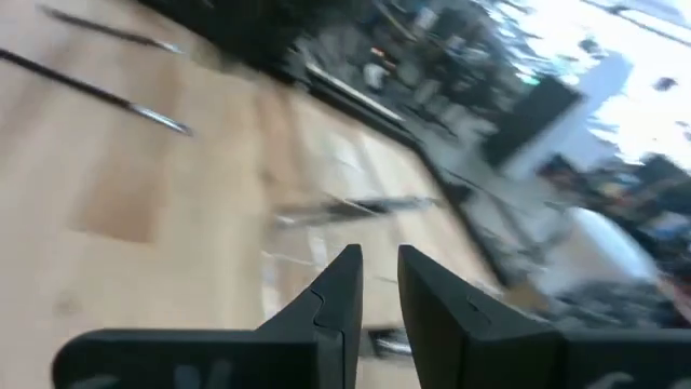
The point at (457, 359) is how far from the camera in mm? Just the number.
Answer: 63
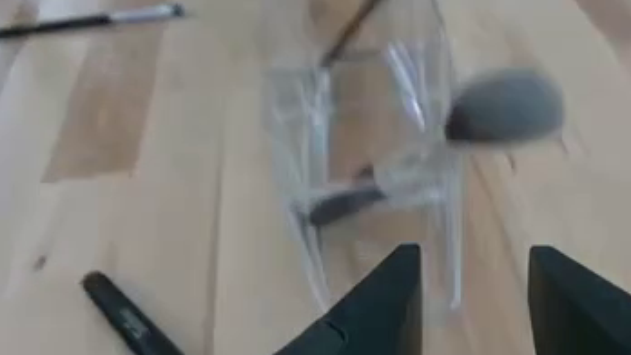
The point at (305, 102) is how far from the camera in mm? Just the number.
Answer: 324
